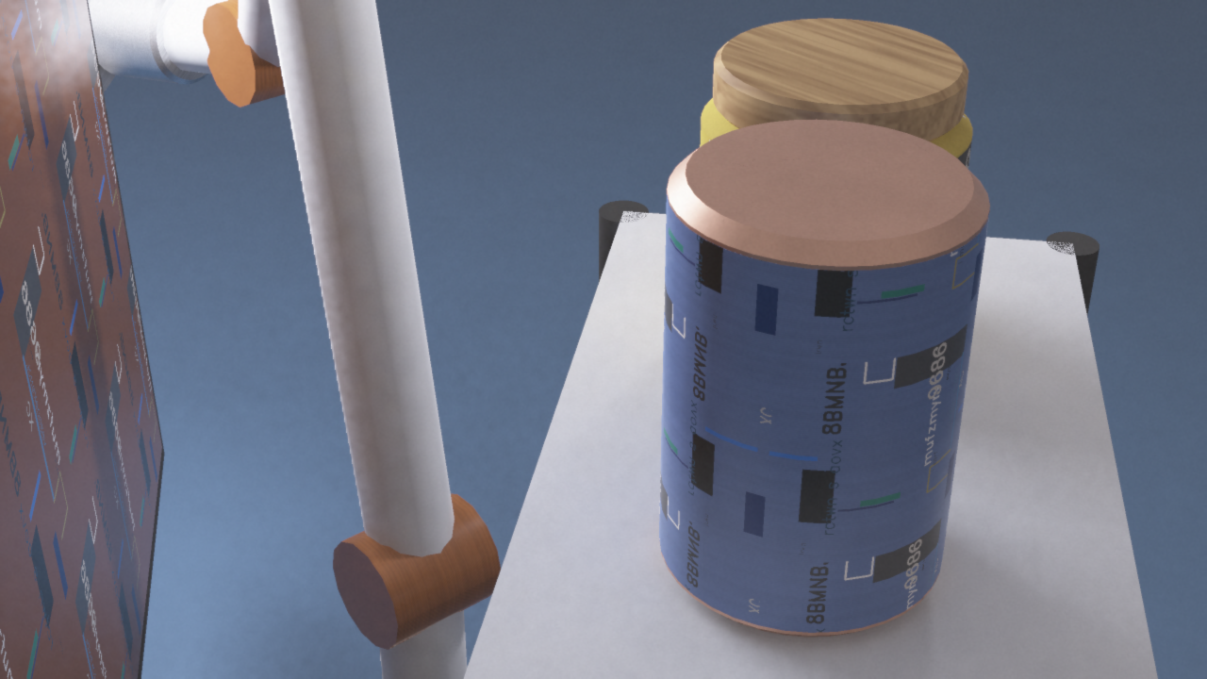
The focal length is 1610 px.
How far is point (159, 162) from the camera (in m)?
1.694
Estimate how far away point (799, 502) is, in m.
0.372
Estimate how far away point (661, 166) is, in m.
1.686
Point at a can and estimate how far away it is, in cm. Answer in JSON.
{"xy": [815, 370], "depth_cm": 35.4}
